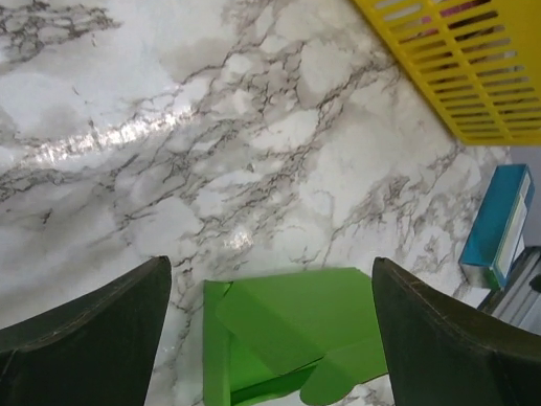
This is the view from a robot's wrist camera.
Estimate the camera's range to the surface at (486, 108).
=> About 16.1 inches.
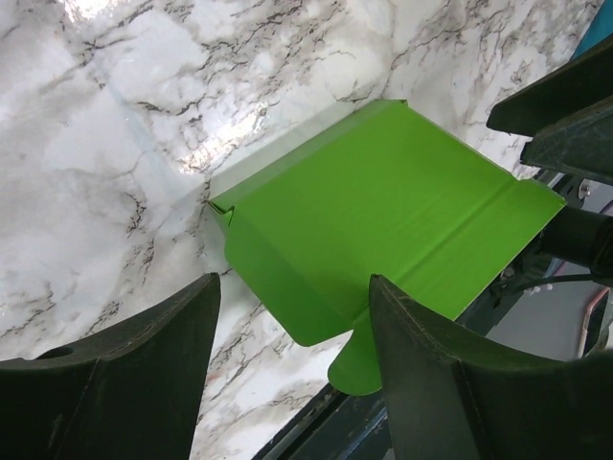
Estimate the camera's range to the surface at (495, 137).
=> About 13.4 inches.
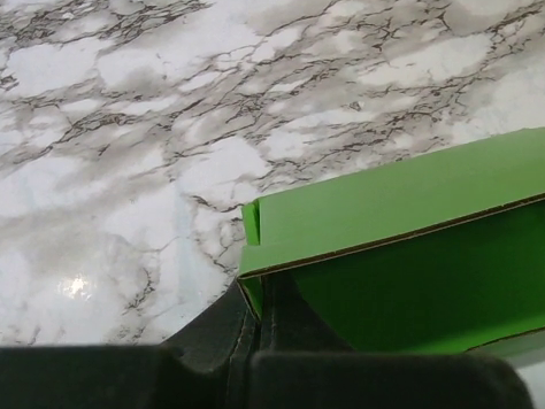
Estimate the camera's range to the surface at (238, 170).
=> About 8.7 inches.
